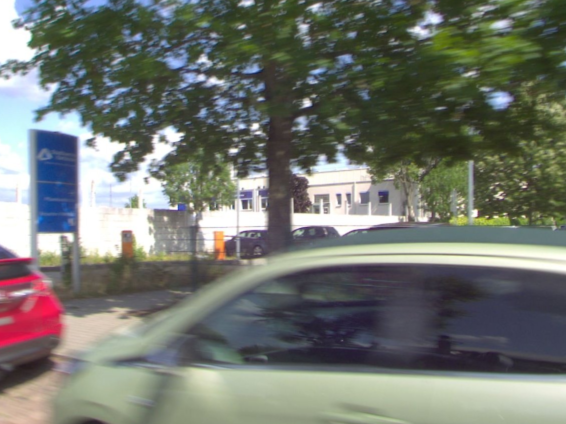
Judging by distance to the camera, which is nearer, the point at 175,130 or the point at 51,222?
the point at 51,222

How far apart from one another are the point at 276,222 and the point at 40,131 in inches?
199

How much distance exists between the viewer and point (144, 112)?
289 inches

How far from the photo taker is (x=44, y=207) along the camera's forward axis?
941cm

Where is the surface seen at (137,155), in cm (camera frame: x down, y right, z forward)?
(-107, -286, 947)

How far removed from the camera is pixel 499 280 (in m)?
1.79

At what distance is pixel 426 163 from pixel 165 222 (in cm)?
1796

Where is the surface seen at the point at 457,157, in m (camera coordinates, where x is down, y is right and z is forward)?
(-0.93, 3.11, 9.18)

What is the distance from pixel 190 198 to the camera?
2298cm

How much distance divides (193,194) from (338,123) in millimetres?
13363

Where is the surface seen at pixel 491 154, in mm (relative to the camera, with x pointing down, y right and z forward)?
(-1111, 4181, 10400)

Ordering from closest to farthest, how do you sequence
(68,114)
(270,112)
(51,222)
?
(270,112) → (68,114) → (51,222)

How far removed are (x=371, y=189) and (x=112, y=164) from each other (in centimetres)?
4220

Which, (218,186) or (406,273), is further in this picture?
(218,186)

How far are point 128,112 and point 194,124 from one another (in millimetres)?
2876

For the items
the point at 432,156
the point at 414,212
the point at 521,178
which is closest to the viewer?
the point at 432,156

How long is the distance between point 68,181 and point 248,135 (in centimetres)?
392

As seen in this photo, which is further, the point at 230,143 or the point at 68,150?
the point at 230,143

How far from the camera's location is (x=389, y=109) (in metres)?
7.09

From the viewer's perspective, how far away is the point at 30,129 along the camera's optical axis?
914cm

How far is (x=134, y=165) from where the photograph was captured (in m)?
9.55

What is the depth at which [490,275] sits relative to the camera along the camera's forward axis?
1834 millimetres

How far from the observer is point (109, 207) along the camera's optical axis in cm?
2253
